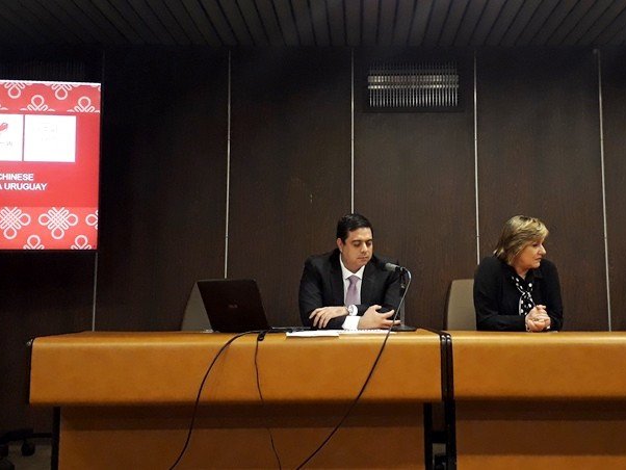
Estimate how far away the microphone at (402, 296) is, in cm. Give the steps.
Edge pixels: (397, 264), (405, 330)
Physical size across the line of sight ≈ 25.5 cm
Size in pixels = √((405 - 397)² + (330 - 264)²) = 66 px
Focal length ≈ 620 px
Depth = focal length × physical size / size in pixels = 620 × 25.5 / 66 = 239.5 cm
